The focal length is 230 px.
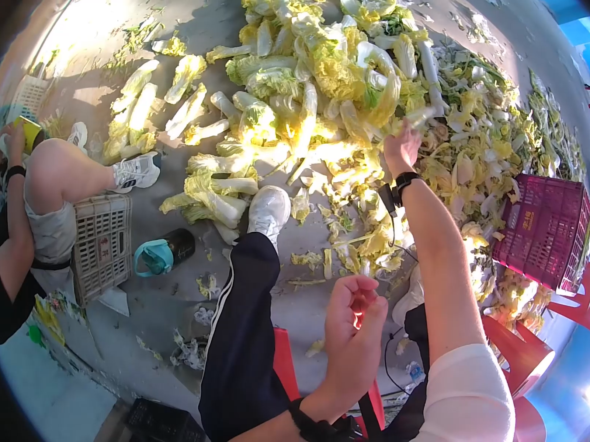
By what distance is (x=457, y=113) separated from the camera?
579 mm

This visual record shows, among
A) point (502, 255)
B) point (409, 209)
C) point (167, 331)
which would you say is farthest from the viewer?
point (167, 331)

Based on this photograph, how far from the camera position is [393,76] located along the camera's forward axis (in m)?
0.473

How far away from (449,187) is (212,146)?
0.806m

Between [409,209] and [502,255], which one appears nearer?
[409,209]

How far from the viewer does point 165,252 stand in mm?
550

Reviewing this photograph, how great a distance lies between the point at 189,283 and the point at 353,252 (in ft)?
1.972

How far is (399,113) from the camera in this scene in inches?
24.29

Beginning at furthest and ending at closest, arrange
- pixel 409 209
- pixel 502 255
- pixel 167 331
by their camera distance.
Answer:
1. pixel 167 331
2. pixel 502 255
3. pixel 409 209

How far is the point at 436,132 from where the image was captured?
62.2 centimetres

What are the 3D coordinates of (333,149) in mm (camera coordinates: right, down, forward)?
(112, -213, 646)

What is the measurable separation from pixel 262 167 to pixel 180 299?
23.31 inches

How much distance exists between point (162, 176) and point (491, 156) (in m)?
1.157

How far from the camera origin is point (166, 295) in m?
0.781

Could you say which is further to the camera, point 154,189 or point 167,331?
point 167,331

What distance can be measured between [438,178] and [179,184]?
2.933ft

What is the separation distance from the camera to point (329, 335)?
8.51 inches

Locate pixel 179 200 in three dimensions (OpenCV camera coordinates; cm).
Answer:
(-38.3, -6.8, 67.4)

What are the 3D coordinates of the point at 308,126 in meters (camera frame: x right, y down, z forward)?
(0.034, -0.260, 0.584)

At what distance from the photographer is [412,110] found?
586 millimetres

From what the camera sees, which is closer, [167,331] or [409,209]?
[409,209]

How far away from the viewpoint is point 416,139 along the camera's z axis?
476 millimetres

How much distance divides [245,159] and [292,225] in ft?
0.822
